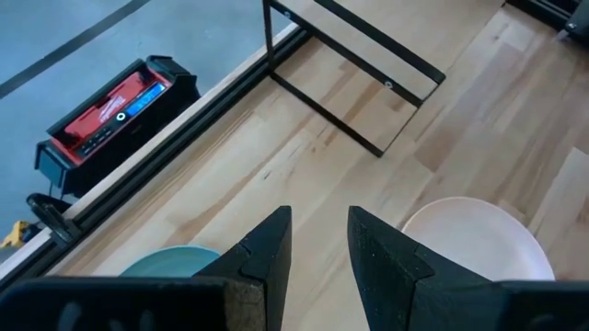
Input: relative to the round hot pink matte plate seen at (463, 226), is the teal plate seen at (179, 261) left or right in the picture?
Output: Left.
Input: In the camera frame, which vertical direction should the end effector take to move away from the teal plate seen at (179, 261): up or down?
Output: Up.
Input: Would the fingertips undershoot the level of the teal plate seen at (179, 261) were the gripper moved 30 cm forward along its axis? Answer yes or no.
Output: No.
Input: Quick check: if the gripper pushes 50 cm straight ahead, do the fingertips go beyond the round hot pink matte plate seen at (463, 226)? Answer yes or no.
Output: Yes.
